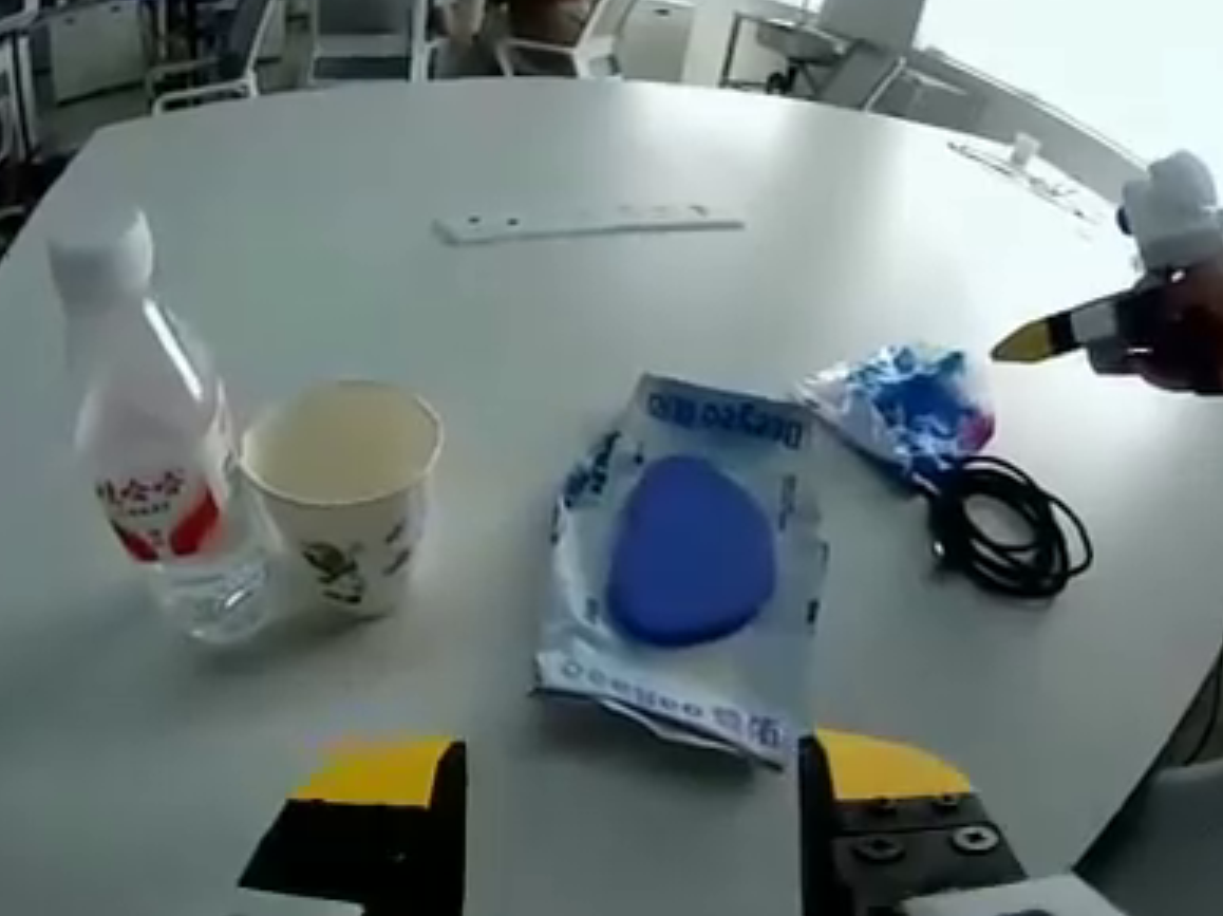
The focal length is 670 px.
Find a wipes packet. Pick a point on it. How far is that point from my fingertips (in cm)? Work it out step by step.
Where the fingertips would meet: pixel (620, 709), depth ≈ 12.4 cm
Wipes packet: pixel (689, 559), depth ≈ 29.7 cm
Ahead = object depth - fingertip depth = 29.7 - 12.4 = 17.3 cm
Right of the fingertips ≈ 2.7 cm
Down from the fingertips ≈ -0.2 cm
Distance = sqrt(ahead^2 + right^2 + down^2) = sqrt(17.3^2 + 2.7^2 + (-0.2)^2) = 17.5 cm
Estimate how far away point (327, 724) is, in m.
0.22
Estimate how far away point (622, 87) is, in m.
1.01
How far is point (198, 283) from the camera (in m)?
0.41
